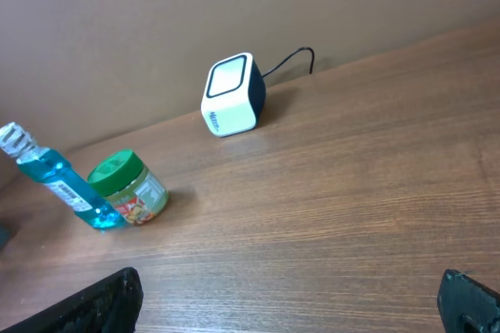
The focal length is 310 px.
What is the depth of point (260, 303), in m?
0.255
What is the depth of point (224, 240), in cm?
33.0
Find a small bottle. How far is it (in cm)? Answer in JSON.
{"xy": [42, 163], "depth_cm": 37.5}
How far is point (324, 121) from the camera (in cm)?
43.3
